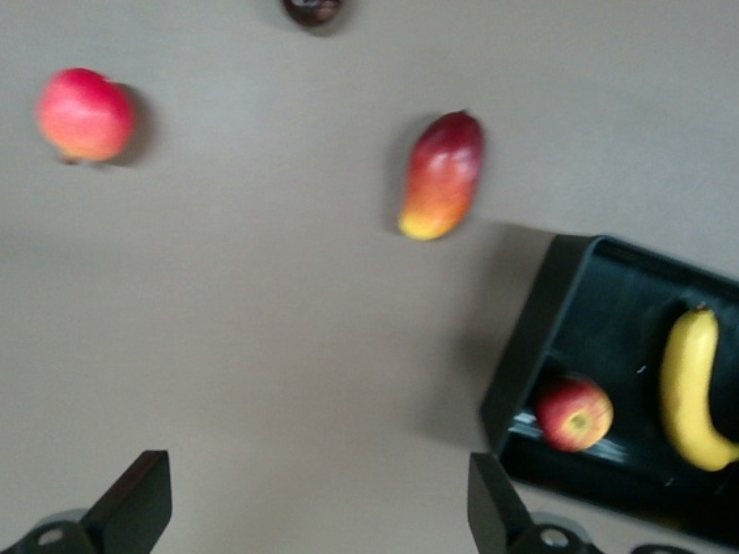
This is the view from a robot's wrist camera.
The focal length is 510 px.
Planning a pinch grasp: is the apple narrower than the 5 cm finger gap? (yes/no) no
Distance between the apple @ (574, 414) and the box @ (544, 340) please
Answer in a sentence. The 3D distance between the apple and the box comes to 10 cm.
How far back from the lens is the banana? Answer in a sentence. Measured from the camera, the banana is 51 cm away.
